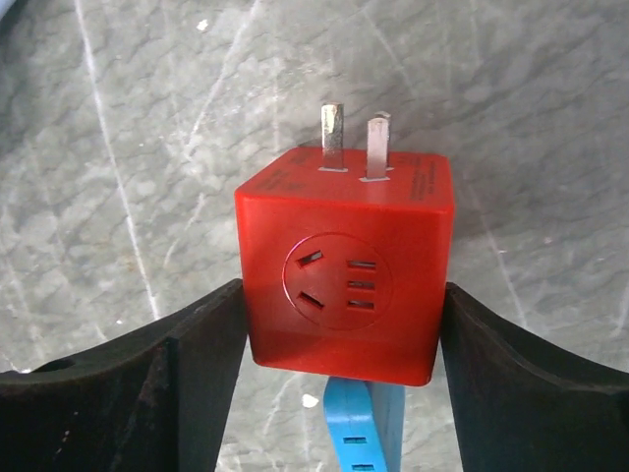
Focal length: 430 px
How far off is the red plug at column 345, row 220 from the grey table at column 572, row 118? Reply in plain English. -> Somewhere around 9 centimeters.
I need the actual distance from the spot at column 52, row 164 to the blue block at column 361, row 432, not the on-screen one. Reply in plain English. -> It comes to 17 centimeters.
Compare the grey table at column 572, row 118 with the red plug at column 345, row 220: which one is closer to the camera? Reply in plain English. -> The red plug.
Distance from the spot at column 490, row 53 to the spot at column 206, row 302? Reply in plain English. -> About 12 centimeters apart.
Can you tell how far the blue block at column 361, row 432 is from the camera? Reply in plain English. -> It's 14 centimeters away.
If I'm looking through this camera, how far away is the spot at column 207, row 38? Reply in plain English. -> Roughly 16 centimeters.
